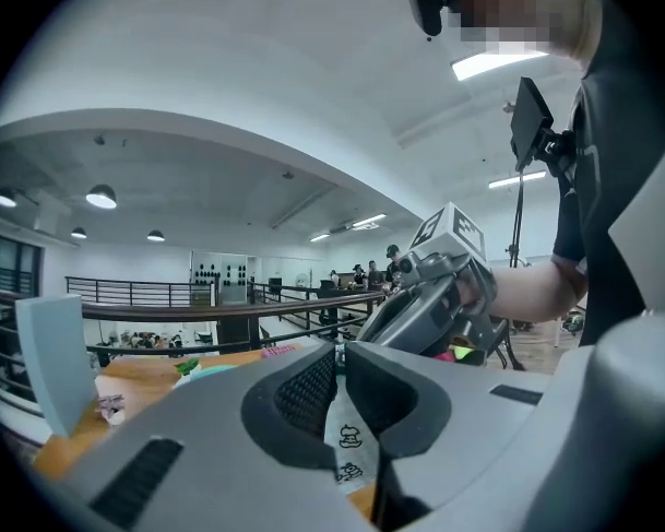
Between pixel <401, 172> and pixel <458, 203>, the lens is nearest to pixel <401, 172>.
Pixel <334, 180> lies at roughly 1.52 meters from the camera.
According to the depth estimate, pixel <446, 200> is 3.85 meters from the camera.
